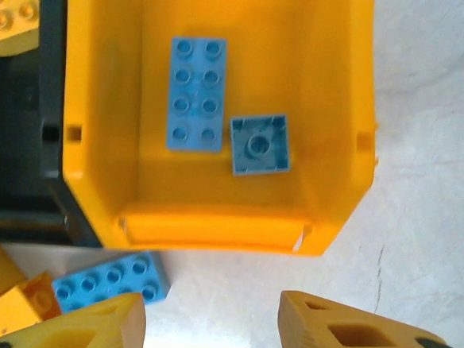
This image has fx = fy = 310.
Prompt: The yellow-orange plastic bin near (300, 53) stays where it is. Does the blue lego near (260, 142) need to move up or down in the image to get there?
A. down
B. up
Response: B

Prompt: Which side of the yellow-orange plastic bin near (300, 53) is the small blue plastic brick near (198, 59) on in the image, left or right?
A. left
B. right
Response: A

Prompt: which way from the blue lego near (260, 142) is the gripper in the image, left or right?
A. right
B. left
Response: B

